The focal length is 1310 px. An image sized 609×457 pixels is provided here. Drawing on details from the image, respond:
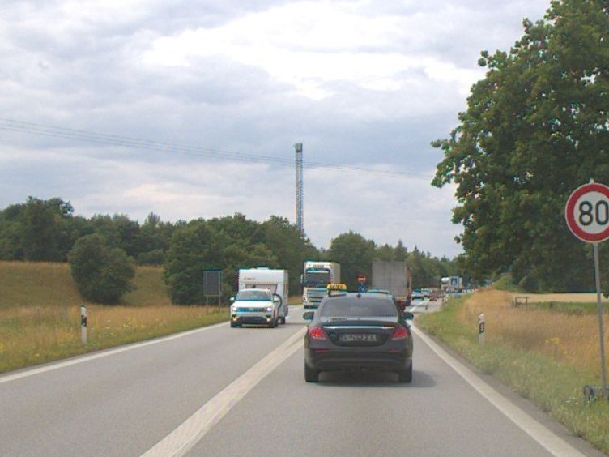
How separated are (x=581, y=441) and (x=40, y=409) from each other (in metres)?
7.13

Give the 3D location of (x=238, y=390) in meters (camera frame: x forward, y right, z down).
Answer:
(19.94, -1.01, 2.35)

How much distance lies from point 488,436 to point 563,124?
1048 inches

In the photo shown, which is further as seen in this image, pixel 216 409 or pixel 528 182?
pixel 528 182

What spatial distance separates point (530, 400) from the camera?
18.7m

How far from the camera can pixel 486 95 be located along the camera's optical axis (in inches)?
1628

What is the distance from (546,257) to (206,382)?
1802 centimetres

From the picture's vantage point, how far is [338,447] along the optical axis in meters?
12.7

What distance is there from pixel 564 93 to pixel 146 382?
20.4 m

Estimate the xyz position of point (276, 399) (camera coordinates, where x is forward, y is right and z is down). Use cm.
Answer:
(1846, -39, 230)

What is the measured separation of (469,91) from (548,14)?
14.3ft

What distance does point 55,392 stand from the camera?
19.3 metres

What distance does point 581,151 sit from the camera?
3809 cm

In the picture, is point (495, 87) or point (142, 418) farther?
point (495, 87)

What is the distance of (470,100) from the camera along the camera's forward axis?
42175 millimetres

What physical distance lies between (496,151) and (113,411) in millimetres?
24780

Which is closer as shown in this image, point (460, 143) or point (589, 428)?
point (589, 428)

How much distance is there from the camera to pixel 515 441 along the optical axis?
1347cm

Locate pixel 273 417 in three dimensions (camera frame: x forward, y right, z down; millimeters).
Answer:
(15769, -378, 2183)

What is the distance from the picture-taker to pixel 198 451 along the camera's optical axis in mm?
12417

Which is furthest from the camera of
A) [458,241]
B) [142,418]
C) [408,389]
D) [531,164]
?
[458,241]

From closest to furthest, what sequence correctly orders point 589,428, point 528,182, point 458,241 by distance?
point 589,428, point 528,182, point 458,241

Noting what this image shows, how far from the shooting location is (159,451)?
12.4 meters
